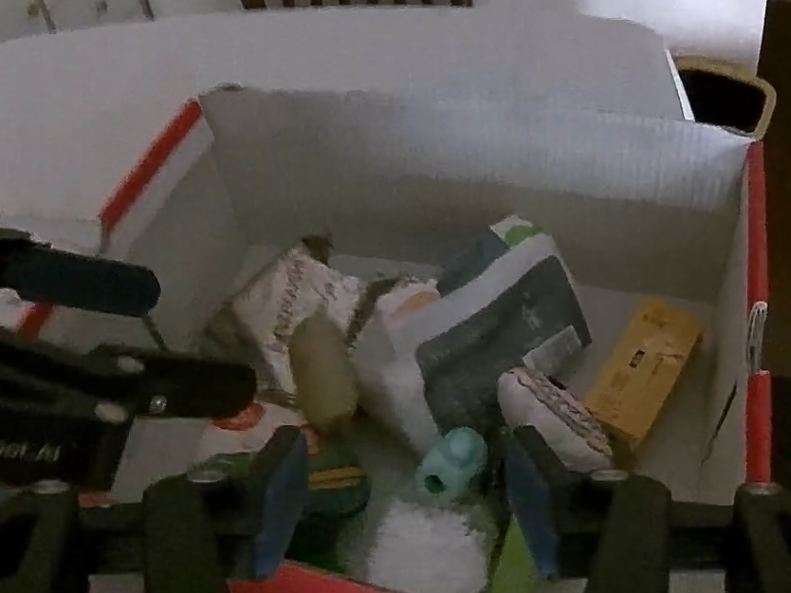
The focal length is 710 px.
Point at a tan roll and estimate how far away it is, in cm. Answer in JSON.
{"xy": [324, 366], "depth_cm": 29.4}
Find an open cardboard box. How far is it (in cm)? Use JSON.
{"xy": [470, 171], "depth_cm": 33.5}
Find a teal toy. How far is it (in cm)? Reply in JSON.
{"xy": [452, 461], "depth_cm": 26.5}
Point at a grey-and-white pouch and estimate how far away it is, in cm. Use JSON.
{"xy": [499, 324], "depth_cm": 30.6}
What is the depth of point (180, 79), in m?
0.589
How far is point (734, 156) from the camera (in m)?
0.278
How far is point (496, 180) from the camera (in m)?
0.334
